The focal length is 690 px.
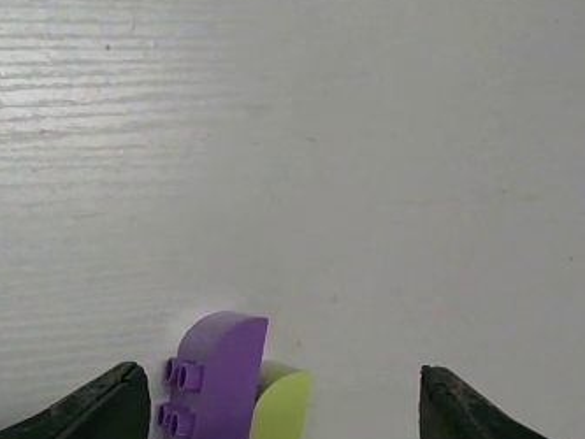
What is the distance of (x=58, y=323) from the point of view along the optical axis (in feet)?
0.748

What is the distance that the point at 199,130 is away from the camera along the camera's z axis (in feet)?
0.832

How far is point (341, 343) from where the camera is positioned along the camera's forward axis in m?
0.275

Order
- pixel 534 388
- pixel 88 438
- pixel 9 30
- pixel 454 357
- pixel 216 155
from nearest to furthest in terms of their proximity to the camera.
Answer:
pixel 88 438 < pixel 9 30 < pixel 216 155 < pixel 454 357 < pixel 534 388

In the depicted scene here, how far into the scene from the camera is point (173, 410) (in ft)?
0.745

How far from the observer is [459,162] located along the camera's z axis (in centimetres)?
30.5

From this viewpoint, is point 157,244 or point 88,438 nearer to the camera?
point 88,438

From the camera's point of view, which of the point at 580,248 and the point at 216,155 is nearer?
the point at 216,155

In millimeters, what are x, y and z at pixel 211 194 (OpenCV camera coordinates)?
(-29, -9, 254)

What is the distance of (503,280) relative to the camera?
1.028ft

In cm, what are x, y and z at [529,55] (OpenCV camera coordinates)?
(11.0, -7.5, 32.7)

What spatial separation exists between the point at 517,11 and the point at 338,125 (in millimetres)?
112

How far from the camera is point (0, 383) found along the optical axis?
0.718ft

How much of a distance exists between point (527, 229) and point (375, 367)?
0.338 feet

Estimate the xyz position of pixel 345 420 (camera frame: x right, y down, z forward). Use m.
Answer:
(0.022, 0.082, 0.274)

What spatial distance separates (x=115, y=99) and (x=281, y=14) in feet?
0.240

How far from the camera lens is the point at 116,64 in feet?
0.794

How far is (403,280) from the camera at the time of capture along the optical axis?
0.949 feet

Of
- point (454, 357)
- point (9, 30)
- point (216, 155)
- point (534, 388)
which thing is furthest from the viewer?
point (534, 388)

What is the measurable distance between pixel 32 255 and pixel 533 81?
9.18 inches

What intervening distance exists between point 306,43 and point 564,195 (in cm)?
14.9

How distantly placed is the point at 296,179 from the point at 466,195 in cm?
8.4

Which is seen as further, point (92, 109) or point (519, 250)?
point (519, 250)
